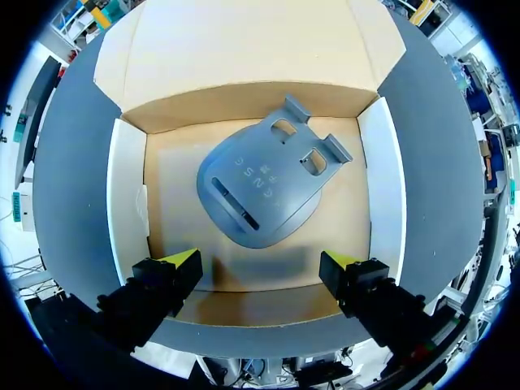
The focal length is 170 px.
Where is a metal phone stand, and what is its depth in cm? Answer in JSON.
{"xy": [264, 183], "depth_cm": 10.0}
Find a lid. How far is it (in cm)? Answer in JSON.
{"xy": [244, 49], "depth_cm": 7.5}
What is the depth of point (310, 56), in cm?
7.7
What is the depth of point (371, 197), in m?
0.114
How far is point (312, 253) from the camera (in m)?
0.116
